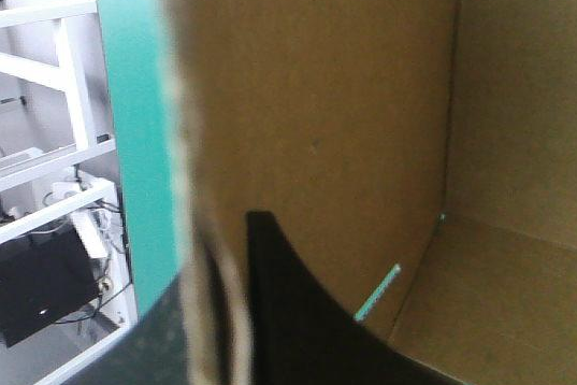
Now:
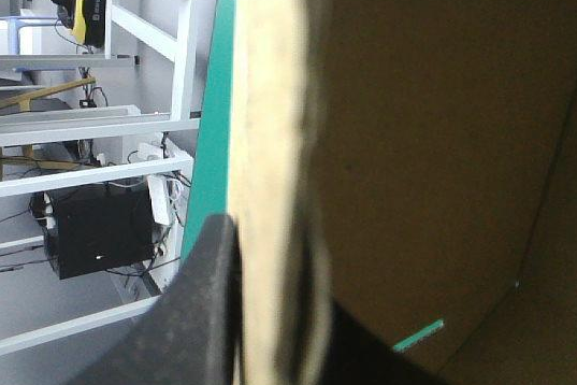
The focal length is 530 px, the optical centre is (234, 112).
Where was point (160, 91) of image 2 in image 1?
[58, 125]
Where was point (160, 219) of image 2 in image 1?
[96, 254]
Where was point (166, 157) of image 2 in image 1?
[84, 189]
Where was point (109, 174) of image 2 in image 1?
[28, 224]
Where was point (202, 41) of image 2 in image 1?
[87, 62]
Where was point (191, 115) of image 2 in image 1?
[98, 140]
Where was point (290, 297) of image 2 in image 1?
on the gripper
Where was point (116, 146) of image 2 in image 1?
[27, 194]
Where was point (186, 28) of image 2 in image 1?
[67, 54]
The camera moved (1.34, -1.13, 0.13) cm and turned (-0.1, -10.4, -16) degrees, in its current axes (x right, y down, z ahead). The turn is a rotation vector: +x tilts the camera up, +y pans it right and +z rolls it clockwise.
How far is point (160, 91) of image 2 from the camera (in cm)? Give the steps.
Same point in image 1: (58, 125)
Lens distortion: small
With the camera's turn undone = (58, 125) rotated by (0.1, 10.4, 16) degrees = (162, 90)
Parallax in x = 162 - 160 = 2 px, too small to triangulate
Depth ~ 304.0 cm
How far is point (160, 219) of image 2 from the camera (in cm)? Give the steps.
Same point in image 1: (96, 254)
Lens distortion: small
With the camera's turn undone = (96, 254) rotated by (0.1, 10.4, 16) degrees = (162, 219)
Parallax in x = 162 - 160 = 2 px, too small to triangulate
Depth ~ 263.2 cm
